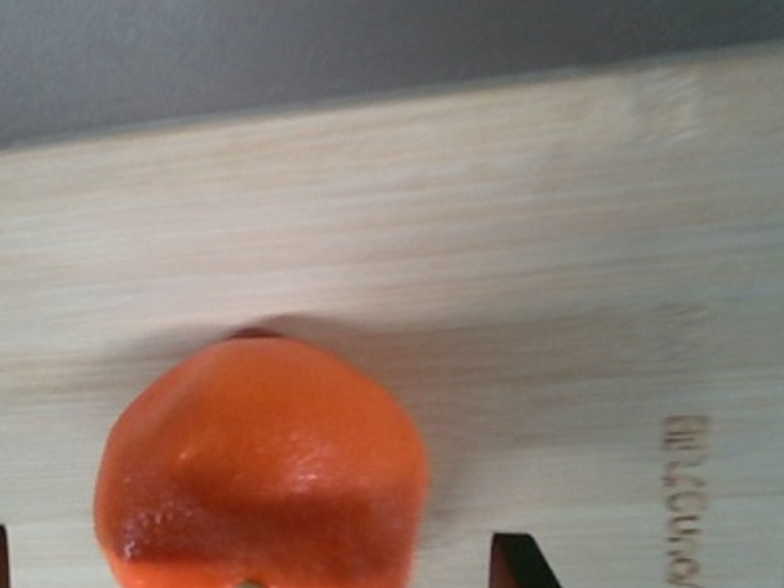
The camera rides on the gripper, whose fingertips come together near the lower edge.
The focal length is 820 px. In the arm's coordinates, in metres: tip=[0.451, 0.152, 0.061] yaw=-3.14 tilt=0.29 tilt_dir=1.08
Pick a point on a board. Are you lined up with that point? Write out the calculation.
Board: pixel (563, 260)
Where the gripper would land: (250, 577)
Offset right in the image ≈ 0.065 m
Offset up in the image ≈ 0.051 m
Image right, in the arm's axes = (cos(yaw), sin(yaw)) = (cos(-3.14), sin(-3.14)) = (-1.000, -0.002)
Image up, in the arm's axes = (-sin(yaw), cos(yaw)) = (0.002, -1.000)
Move = offset right × image right + offset up × image up = 0.065 × (-1.000, -0.002) + 0.051 × (0.002, -1.000) = (-0.065, -0.051) m
New position = tip + move = (0.451, 0.152) + (-0.065, -0.051) = (0.386, 0.101) m
Length of the move = √((-0.065)² + (-0.051)²) = 0.083 m
Lined up (within 0.02 m)? 0.083 ≥ 0.02, so no
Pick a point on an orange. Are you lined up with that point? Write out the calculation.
Orange: pixel (260, 500)
Where the gripper would land: (250, 577)
Offset right in the image ≈ 0.002 m
Offset up in the image ≈ 0.017 m
Image right, in the arm's axes = (cos(yaw), sin(yaw)) = (cos(-3.14), sin(-3.14)) = (-1.000, -0.002)
Image up, in the arm's axes = (-sin(yaw), cos(yaw)) = (0.002, -1.000)
Move = offset right × image right + offset up × image up = 0.002 × (-1.000, -0.002) + 0.017 × (0.002, -1.000) = (-0.002, -0.017) m
New position = tip + move = (0.451, 0.152) + (-0.002, -0.017) = (0.449, 0.135) m
Length of the move = √((-0.002)² + (-0.017)²) = 0.017 m
Lined up (within 0.02 m)? 0.017 < 0.02, so yes
